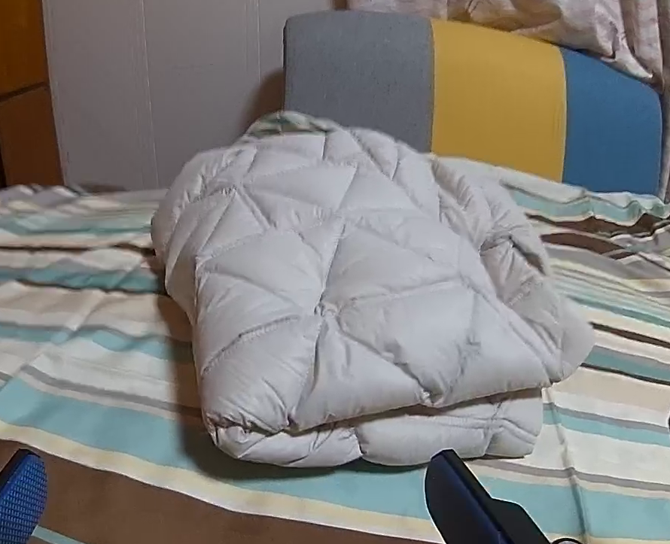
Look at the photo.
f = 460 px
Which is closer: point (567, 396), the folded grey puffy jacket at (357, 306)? The folded grey puffy jacket at (357, 306).
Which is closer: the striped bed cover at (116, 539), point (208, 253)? The striped bed cover at (116, 539).
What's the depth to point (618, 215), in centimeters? About 111.8cm.
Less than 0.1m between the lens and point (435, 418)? No.
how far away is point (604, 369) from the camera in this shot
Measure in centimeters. About 42.6cm.
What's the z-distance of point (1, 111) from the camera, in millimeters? About 1203mm.
